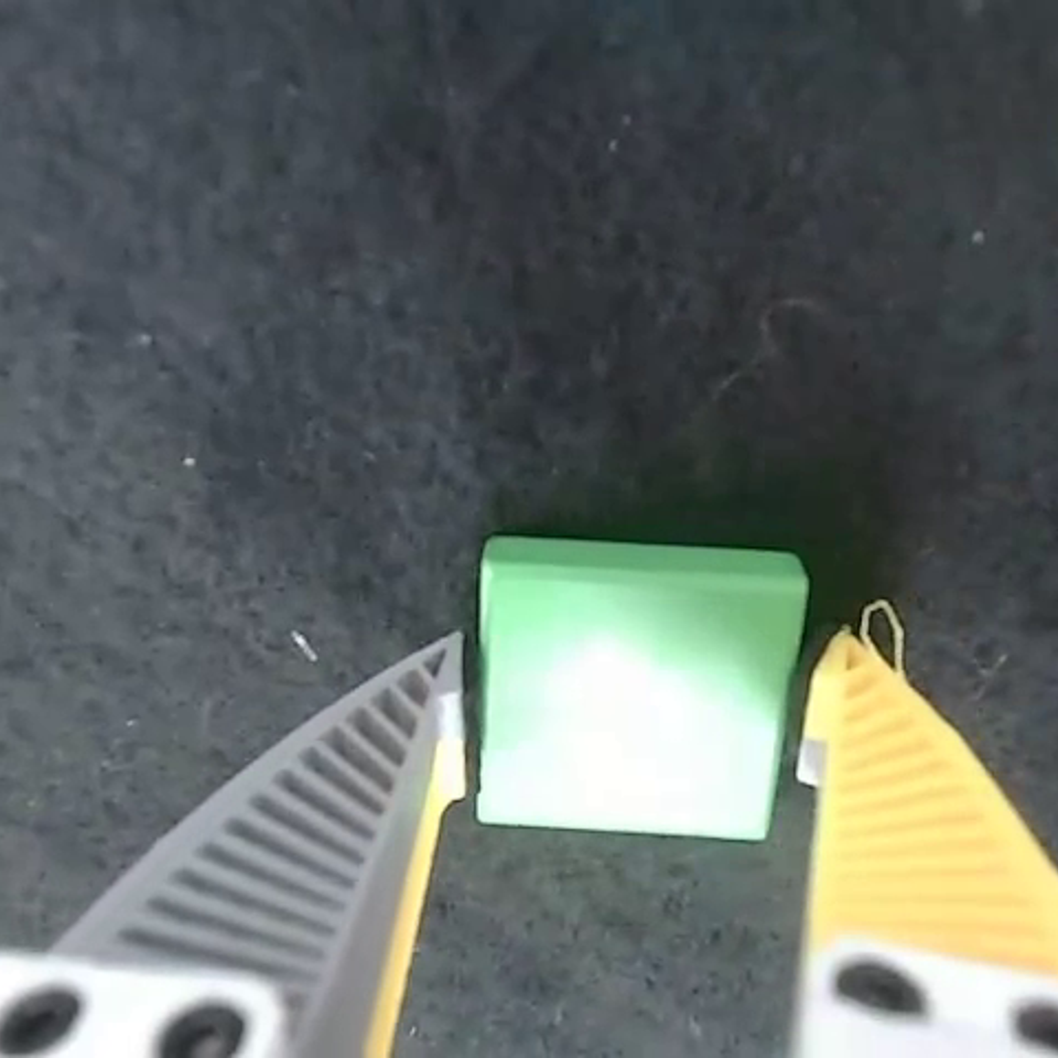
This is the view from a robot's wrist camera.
Q: Looking at the picture, what's the actual width of the green square at pixel (638, 660)?
Options: 0.016 m | 0.157 m | 0.034 m | 0.073 m
A: 0.034 m
Q: Distance of the green square at pixel (638, 660) from the lens?
Options: 0.112 m | 0.157 m | 0.308 m | 0.220 m
A: 0.112 m
